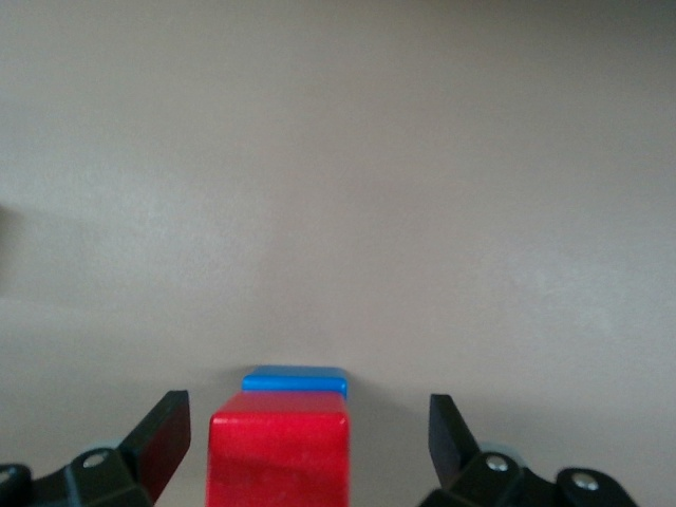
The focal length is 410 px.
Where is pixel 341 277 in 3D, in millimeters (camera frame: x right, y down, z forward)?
(1, 13, 249)

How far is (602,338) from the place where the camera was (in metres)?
0.251

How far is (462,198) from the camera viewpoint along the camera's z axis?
25.9cm

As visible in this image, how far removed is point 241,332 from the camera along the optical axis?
24.1cm

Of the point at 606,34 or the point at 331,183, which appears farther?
the point at 606,34

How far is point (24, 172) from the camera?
0.249m

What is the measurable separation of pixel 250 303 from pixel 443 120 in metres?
0.169

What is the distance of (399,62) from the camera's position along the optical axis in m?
0.270

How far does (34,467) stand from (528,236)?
1.047 feet

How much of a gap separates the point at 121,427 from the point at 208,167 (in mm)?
160

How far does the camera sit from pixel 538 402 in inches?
9.59

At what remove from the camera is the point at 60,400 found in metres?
0.232

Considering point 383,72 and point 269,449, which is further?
point 383,72

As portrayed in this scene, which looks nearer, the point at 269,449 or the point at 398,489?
the point at 269,449

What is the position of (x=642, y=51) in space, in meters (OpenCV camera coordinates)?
(0.208, -0.141, 0.279)

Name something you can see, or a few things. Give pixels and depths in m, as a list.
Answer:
- blue block (296, 380): 0.194 m
- red block (281, 454): 0.142 m

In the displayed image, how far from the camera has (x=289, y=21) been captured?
0.887ft

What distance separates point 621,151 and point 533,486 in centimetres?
25.0
